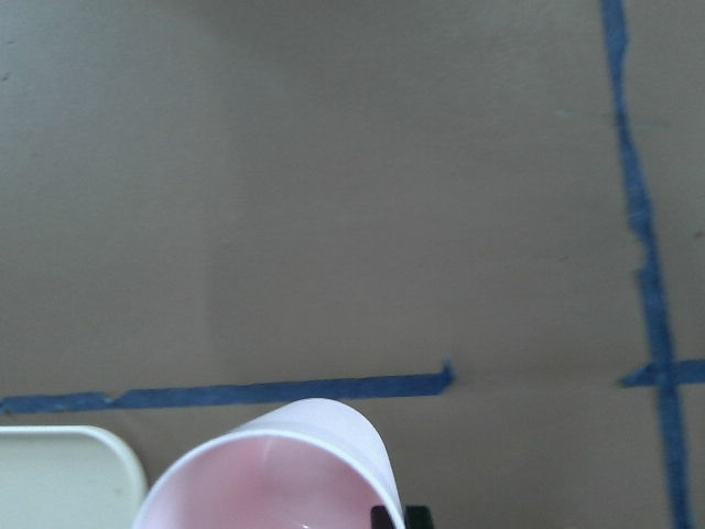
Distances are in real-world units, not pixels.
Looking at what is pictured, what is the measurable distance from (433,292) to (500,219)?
1.81 inches

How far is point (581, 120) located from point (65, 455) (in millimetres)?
312

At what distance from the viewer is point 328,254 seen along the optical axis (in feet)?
0.83

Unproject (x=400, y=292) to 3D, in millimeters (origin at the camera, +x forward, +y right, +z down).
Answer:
(244, 22, 14)

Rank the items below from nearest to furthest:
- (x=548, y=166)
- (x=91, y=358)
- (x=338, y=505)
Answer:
(x=338, y=505), (x=548, y=166), (x=91, y=358)

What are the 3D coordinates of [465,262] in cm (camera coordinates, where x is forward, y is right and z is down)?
(23.9, 5.2, 0.0)

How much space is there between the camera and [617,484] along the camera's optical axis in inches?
8.69

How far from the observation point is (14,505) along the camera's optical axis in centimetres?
27.8

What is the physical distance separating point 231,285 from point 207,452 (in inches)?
3.91

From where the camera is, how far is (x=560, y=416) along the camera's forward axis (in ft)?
0.74

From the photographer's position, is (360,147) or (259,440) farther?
(360,147)

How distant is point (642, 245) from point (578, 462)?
3.92 inches

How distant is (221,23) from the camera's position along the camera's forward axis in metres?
0.27

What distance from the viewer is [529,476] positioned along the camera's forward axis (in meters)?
0.23

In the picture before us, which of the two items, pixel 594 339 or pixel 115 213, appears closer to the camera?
pixel 594 339

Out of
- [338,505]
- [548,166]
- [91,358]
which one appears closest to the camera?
[338,505]

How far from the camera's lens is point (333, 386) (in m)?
0.25

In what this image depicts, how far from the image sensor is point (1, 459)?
11.11 inches

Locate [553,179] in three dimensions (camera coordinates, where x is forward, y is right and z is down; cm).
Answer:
(23.2, 9.1, -3.8)

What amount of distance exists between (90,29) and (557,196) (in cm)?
26.9

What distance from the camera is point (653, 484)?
0.22 metres

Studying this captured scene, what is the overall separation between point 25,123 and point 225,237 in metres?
0.14
